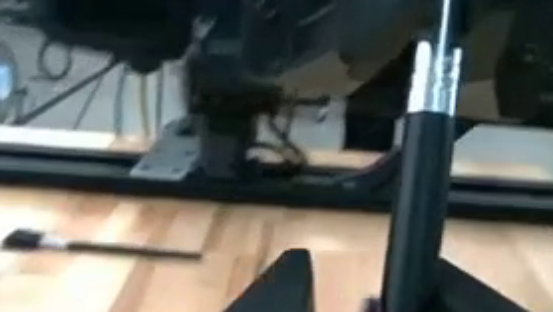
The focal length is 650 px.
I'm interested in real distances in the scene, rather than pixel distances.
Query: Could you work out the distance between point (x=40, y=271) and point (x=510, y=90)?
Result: 39.6 centimeters.
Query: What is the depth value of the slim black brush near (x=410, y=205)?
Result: 9.1 centimeters.
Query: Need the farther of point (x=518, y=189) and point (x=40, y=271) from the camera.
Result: Point (x=518, y=189).
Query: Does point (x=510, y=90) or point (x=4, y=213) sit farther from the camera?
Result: Point (x=4, y=213).
